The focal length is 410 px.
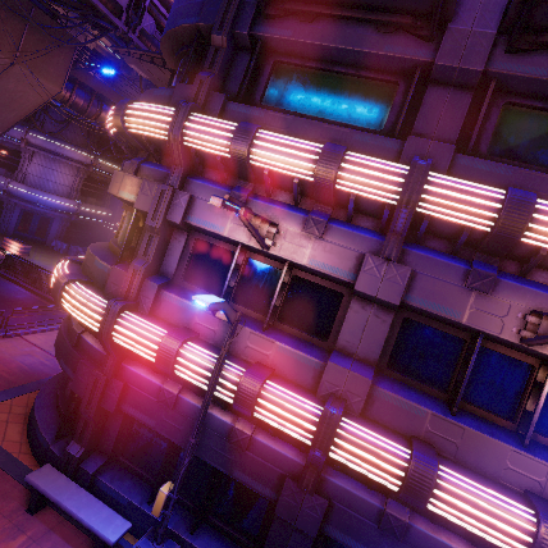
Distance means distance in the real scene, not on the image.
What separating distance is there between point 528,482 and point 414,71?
7.85 meters

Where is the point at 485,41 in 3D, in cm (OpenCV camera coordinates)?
(396, -442, 773)

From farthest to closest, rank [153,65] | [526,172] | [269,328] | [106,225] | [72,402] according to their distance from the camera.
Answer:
[106,225] → [153,65] → [72,402] → [269,328] → [526,172]

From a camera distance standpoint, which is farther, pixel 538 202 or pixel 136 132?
pixel 136 132

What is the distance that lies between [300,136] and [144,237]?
4.33m

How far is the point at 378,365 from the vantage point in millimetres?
8867

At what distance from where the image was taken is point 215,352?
875 centimetres

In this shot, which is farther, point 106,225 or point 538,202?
point 106,225

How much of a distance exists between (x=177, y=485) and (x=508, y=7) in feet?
36.5

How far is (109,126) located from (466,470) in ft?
36.6

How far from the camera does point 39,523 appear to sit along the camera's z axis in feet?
29.2

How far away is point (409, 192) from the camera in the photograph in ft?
24.2

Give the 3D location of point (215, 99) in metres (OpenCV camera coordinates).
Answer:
(-1.39, -4.11, 9.10)

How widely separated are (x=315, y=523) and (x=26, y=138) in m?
35.7

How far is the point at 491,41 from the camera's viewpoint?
7.71 m

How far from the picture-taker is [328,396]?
845cm

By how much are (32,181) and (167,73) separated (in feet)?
75.1

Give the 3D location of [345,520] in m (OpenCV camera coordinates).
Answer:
(1.27, 4.60, 8.50)

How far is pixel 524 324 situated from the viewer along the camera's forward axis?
7.75 metres

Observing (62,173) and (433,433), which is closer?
(433,433)

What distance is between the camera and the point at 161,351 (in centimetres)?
848

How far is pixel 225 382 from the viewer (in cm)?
820

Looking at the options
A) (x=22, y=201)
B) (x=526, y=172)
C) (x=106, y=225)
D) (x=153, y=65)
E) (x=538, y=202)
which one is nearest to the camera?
(x=538, y=202)
